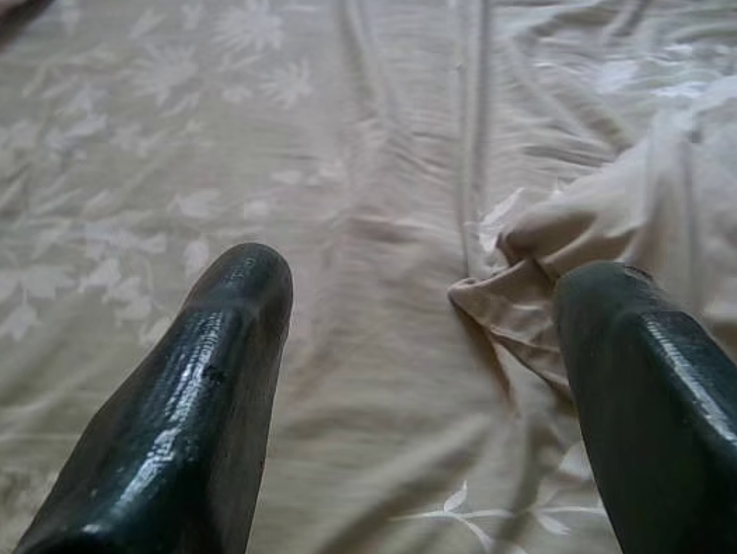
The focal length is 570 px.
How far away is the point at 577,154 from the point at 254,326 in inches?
19.09

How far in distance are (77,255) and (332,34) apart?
0.34 meters

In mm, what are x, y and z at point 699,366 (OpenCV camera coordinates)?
(38, 10, 64)

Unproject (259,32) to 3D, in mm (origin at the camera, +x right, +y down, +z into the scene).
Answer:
(-119, -267, 608)

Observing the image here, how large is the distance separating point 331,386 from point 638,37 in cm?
50.5

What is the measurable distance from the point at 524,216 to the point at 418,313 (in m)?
0.10

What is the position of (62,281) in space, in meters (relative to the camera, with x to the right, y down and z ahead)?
(-0.241, 0.003, 0.448)

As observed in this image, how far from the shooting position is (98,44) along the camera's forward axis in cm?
60.5

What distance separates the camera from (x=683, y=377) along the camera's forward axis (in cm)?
6.3

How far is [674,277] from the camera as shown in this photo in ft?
1.04

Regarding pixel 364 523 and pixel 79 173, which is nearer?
pixel 364 523

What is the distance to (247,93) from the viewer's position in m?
0.56

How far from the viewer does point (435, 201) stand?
0.47 metres

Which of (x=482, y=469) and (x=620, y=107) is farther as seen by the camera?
(x=620, y=107)

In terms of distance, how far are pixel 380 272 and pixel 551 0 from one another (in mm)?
414

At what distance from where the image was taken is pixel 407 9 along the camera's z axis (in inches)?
24.38

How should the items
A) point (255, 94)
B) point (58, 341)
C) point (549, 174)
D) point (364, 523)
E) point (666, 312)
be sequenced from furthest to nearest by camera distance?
point (255, 94), point (549, 174), point (58, 341), point (364, 523), point (666, 312)

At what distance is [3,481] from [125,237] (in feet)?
0.64

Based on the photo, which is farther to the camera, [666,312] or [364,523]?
[364,523]

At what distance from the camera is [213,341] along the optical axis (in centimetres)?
6.9

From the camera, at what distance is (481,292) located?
40.5cm

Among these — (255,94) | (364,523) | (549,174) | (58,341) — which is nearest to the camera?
(364,523)

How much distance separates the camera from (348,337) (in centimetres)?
41.1
